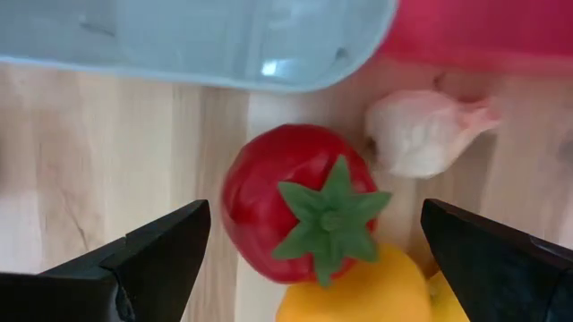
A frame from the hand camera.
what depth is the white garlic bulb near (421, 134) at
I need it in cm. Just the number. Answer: 11.4
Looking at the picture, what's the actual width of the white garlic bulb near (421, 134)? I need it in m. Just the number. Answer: 0.046
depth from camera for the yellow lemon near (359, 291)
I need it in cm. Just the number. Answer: 12.5
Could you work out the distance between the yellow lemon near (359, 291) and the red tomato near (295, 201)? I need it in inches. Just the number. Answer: 2.2
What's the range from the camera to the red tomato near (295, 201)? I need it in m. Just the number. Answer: 0.101
